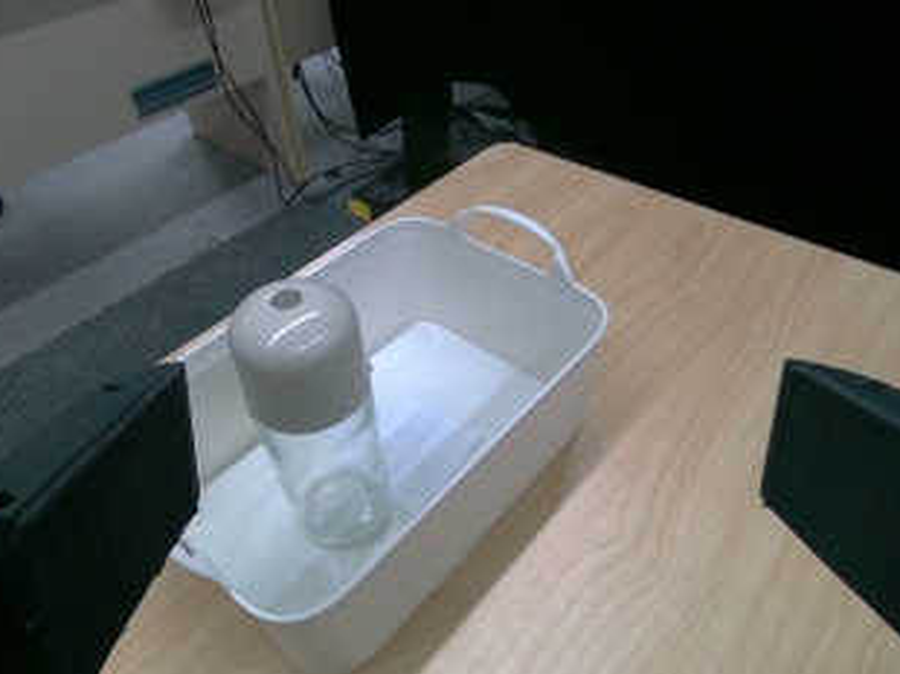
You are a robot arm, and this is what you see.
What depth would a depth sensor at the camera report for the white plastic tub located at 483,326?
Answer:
about 46.0 cm
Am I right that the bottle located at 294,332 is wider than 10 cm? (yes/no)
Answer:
no
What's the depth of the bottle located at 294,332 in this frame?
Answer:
about 26.7 cm
